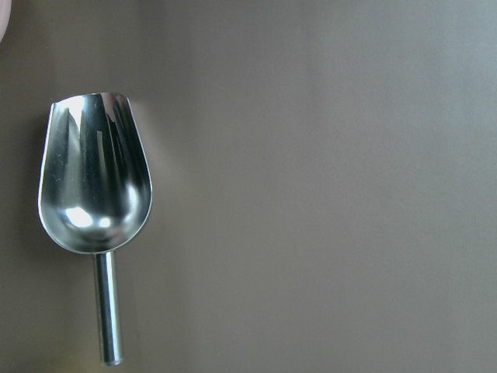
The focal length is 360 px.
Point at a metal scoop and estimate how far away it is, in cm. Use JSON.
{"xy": [95, 186], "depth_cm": 32.5}
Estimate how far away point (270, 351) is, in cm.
36.3
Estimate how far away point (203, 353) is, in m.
0.361
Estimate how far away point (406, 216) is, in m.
0.359
